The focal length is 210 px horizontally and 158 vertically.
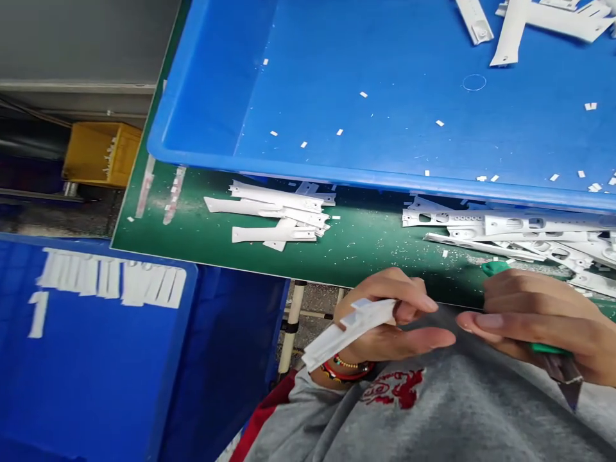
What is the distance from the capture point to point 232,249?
296 millimetres

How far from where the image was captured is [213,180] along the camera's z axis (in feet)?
1.03

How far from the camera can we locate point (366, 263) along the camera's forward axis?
22.4 centimetres

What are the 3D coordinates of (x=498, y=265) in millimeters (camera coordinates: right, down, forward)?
(166, 41, 147)

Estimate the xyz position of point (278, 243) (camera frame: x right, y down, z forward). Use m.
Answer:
(-0.030, 0.019, 0.264)

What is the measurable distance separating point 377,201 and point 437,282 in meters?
0.13

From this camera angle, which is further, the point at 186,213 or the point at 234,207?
the point at 186,213

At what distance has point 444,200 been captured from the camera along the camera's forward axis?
0.19m

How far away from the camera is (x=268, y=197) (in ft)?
0.82

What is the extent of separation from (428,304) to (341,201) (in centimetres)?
17.3

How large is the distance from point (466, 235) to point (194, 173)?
1.145ft

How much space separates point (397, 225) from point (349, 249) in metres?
0.07

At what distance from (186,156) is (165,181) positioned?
146 mm

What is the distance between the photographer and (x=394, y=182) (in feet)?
0.47

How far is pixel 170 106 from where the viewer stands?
22.9cm

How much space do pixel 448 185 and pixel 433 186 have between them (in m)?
0.01

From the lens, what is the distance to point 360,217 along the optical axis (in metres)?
0.23

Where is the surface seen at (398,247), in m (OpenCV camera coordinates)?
(0.097, 0.023, 0.210)

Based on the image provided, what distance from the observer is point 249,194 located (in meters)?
0.26
